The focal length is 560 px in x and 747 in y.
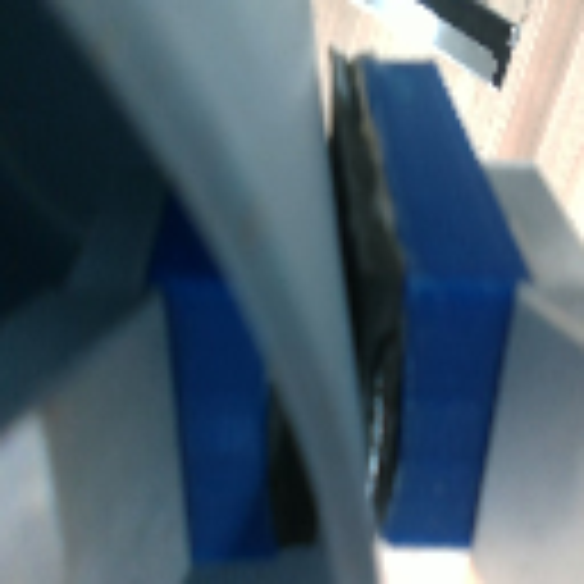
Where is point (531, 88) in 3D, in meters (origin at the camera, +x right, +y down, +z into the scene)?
(0.183, -0.116, 0.437)

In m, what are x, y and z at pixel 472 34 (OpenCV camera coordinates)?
(0.131, -0.140, 0.415)

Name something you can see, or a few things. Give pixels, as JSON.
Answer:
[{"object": "blue cup", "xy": [444, 321]}]

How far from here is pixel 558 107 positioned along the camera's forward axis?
0.443m

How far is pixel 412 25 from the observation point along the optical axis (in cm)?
41.2

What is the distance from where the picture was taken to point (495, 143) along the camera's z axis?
44.9 cm

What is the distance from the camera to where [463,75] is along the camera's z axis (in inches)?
17.03

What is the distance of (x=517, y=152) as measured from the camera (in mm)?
453

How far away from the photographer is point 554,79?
0.436 metres

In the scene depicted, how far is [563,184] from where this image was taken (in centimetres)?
46.3

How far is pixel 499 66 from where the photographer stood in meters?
0.399
